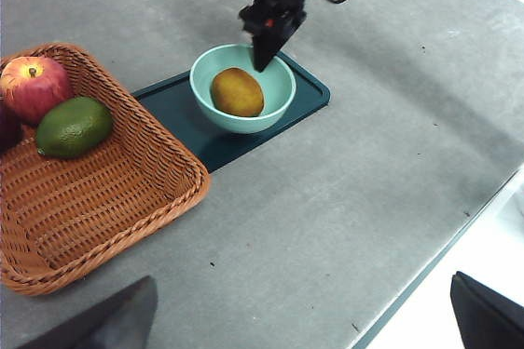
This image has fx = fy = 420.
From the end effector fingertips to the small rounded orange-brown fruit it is 43.7 centimetres.
